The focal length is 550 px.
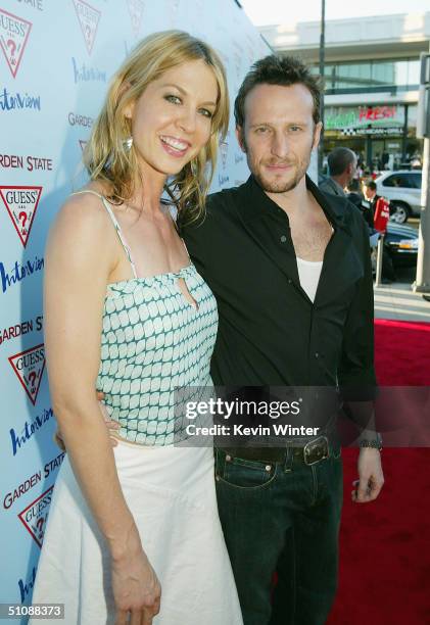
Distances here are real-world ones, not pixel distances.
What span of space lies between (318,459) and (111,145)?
3.58ft

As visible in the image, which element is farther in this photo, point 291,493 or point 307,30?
point 307,30

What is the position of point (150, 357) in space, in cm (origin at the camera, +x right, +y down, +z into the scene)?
(-15, 11, 127)

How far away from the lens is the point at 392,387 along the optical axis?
4754 millimetres

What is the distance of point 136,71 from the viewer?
1402 millimetres

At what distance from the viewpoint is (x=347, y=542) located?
282 cm

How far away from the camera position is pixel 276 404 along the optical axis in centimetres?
169

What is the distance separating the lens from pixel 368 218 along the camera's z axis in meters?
7.64

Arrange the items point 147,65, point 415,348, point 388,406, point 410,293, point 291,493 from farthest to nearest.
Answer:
point 410,293 → point 415,348 → point 388,406 → point 291,493 → point 147,65

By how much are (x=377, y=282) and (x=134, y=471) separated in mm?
7514

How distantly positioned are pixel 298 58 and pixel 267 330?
0.98 m

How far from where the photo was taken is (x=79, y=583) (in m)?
1.30

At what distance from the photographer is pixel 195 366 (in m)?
1.44

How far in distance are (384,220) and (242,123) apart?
6811 mm

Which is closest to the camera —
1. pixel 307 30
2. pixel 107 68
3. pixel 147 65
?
pixel 147 65

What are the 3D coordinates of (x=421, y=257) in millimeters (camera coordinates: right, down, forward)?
(2861, -758, 7562)

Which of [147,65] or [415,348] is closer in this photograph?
[147,65]

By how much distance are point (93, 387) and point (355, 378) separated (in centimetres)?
116

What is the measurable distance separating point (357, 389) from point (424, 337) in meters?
4.29

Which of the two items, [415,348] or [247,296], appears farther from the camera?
[415,348]

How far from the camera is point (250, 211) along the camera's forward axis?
1733mm

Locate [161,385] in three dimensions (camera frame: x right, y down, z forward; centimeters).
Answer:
(-13, 18, 132)

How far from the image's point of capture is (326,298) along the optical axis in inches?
67.3
